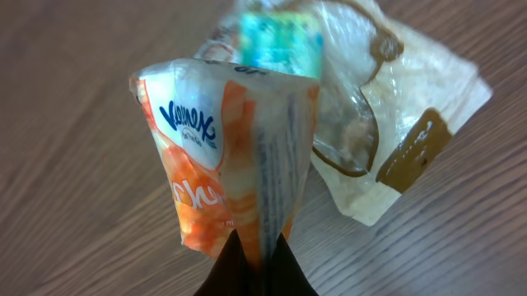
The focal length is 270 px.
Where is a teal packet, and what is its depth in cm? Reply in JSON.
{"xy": [281, 35], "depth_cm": 15.8}
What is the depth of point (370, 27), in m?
0.19
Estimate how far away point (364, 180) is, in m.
0.21
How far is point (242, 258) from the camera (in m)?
0.07
